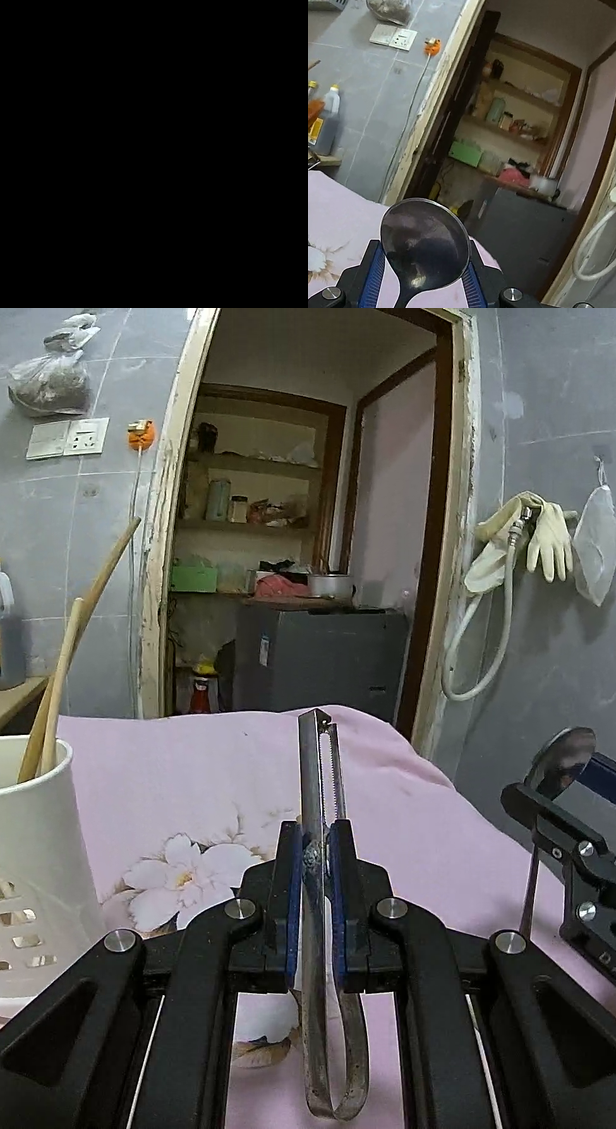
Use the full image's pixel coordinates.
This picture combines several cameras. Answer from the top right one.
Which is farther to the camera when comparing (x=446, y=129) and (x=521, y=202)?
(x=446, y=129)

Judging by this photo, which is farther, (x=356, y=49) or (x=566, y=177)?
(x=566, y=177)

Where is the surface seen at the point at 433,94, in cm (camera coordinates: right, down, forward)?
(-9.3, -20.4, 83.7)

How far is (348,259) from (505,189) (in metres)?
0.949

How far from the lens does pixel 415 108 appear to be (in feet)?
2.721

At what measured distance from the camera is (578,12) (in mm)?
1555

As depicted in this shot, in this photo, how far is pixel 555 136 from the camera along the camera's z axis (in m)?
2.006

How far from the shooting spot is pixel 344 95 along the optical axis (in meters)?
0.836

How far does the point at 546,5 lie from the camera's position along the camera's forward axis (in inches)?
66.10

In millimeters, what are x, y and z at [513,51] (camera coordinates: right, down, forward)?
(497, -943, 2133)

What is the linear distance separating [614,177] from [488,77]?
1.556 metres

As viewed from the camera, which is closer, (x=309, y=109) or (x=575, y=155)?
(x=309, y=109)

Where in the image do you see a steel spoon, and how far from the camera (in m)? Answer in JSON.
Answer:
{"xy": [425, 240], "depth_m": 0.094}

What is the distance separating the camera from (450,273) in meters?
0.093

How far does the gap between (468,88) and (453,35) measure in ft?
3.030

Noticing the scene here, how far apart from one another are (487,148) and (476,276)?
6.788 ft

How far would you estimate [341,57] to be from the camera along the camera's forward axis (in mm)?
844

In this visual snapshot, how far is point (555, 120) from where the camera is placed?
6.887 feet
